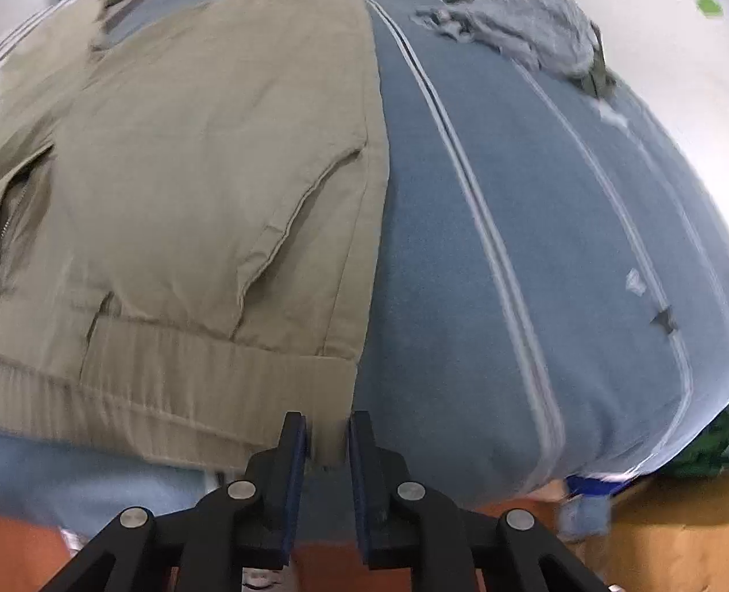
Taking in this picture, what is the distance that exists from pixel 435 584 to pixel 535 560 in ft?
0.078

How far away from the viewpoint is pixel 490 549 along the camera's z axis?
0.058m

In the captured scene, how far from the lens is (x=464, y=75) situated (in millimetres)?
353

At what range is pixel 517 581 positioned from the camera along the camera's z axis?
47 mm

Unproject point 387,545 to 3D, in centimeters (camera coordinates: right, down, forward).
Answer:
(0.6, 5.2, 6.1)

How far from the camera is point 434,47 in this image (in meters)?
0.381

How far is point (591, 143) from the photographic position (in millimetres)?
356

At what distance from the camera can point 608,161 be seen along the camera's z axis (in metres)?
0.347

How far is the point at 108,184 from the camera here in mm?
182

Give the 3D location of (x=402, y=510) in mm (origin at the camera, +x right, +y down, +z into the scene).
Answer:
(10, 48, 69)

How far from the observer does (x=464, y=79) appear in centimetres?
34.6

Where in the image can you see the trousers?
(213,134)
